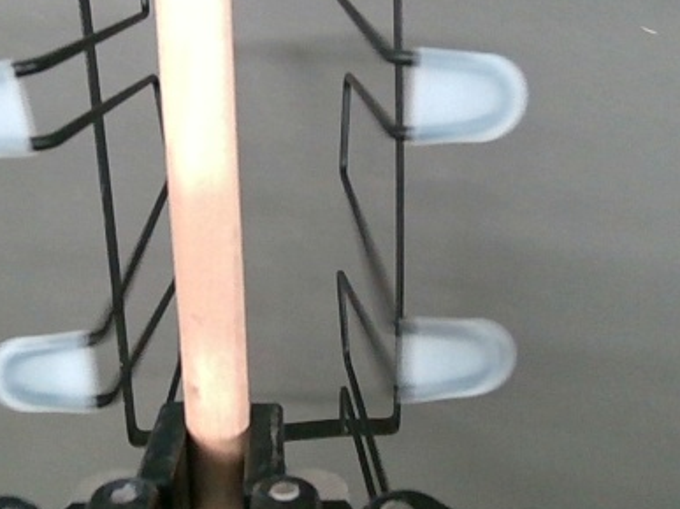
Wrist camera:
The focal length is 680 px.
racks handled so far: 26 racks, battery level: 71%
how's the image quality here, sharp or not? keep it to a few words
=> a bit blurry and grainy
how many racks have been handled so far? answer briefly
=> 26 racks
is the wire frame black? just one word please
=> yes
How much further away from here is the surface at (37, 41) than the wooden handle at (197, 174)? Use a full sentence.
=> With the wooden handle at (197, 174) set to zero depth, the surface at (37, 41) sits at 28.8 centimetres.
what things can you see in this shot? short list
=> wire rack, pale rounded tips, wooden stick, gripper
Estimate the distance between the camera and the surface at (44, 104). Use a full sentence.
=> In camera coordinates, the surface at (44, 104) has a depth of 42.3 centimetres.
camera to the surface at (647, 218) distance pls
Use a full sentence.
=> Measured from the camera, the surface at (647, 218) is 47.9 centimetres away.
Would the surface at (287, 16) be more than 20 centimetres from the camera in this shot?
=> yes
